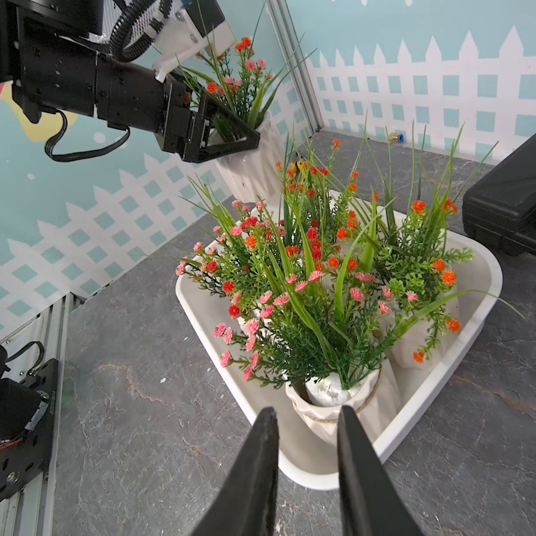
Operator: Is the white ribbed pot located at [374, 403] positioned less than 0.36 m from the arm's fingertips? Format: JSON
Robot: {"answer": true}
